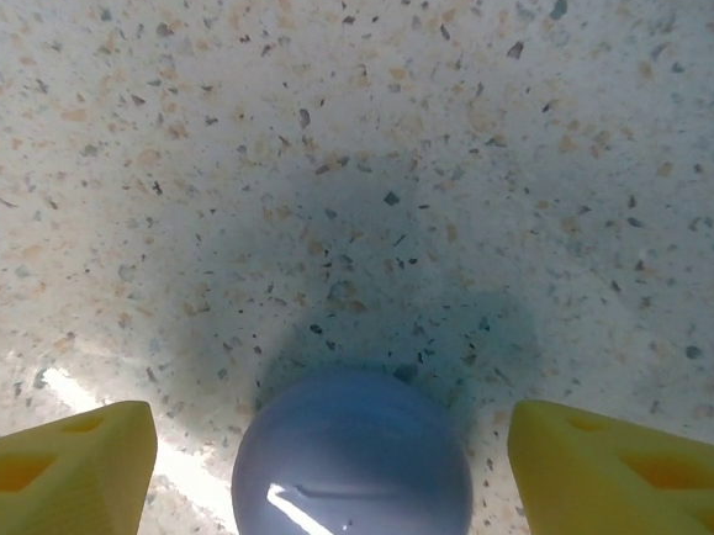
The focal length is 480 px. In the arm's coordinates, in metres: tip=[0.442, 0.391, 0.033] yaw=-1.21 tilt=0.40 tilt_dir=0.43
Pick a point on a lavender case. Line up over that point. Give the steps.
Lavender case: pixel (353, 473)
Going straight down, the gripper lands at: (330, 423)
Offset right in the picture ≈ 0.004 m
Offset up in the picture ≈ -0.009 m
Picture right, in the arm's axes = (cos(yaw), sin(yaw)) = (cos(-1.21), sin(-1.21)) = (0.353, -0.936)
Picture up, in the arm's axes = (-sin(yaw), cos(yaw)) = (0.936, 0.353)
Move = offset right · picture right + offset up · picture up = 0.004 · (0.353, -0.936) + (-0.009) · (0.936, 0.353) = (-0.007, -0.007) m
Goal = tip + move = (0.442, 0.391) + (-0.007, -0.007) = (0.435, 0.384) m
Length of the move = √((-0.007)² + (-0.007)²) = 0.010 m
Lined up already (within 0.02 m)? 0.010 < 0.02, so yes
